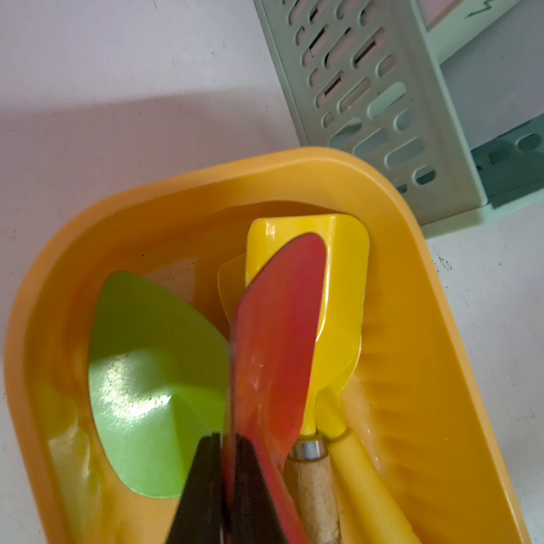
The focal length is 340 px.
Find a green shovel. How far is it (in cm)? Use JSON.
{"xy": [149, 388], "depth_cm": 15.1}
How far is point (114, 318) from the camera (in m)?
0.144
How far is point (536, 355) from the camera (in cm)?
26.0
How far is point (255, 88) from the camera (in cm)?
21.2
